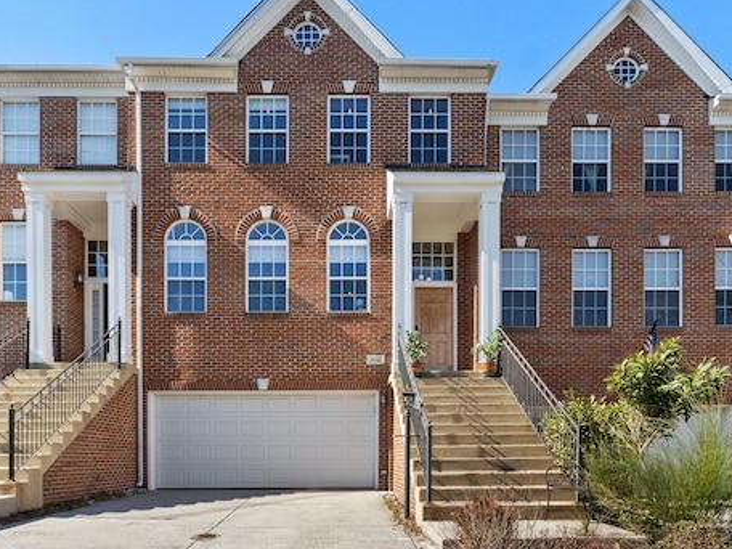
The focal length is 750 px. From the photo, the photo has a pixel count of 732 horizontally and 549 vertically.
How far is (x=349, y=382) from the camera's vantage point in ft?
51.7

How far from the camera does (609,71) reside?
17.2 metres

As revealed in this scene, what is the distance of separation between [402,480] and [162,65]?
9720 mm

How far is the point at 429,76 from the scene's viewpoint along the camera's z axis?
52.9 feet

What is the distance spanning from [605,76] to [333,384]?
9.33 metres

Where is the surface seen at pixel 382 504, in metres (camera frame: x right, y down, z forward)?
(0.29, 4.02, 13.30)

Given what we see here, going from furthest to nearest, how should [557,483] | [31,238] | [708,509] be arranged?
1. [31,238]
2. [557,483]
3. [708,509]

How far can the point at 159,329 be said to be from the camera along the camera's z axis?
51.8 ft

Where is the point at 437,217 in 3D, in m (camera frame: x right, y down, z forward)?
(1.59, -1.27, 16.70)

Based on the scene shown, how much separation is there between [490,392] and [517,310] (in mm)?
3853

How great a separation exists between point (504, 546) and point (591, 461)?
80.1 inches

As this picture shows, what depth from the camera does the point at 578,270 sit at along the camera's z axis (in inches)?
678

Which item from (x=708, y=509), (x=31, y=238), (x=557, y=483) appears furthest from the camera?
(x=31, y=238)

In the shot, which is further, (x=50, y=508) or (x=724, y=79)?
(x=724, y=79)

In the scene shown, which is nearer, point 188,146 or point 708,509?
point 708,509

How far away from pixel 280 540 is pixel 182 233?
8.03 metres

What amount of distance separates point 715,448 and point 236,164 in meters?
11.0

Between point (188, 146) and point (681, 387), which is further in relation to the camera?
point (188, 146)

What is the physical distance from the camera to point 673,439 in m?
9.60

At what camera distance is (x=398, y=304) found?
1535cm

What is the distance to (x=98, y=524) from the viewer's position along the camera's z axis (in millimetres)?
10764

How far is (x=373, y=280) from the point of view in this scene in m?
16.0

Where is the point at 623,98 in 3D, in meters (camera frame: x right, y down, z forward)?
(5.89, -4.02, 17.18)
